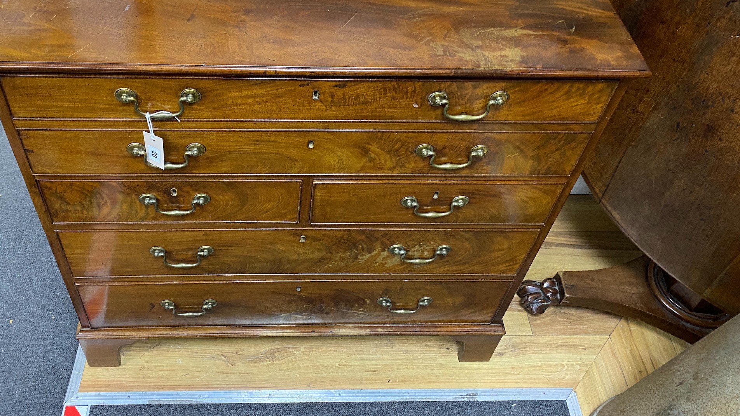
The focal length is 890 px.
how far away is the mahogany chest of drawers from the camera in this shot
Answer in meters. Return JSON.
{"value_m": 1.30}
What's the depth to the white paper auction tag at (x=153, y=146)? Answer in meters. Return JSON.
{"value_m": 1.33}
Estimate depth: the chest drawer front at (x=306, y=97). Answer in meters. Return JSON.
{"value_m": 1.29}
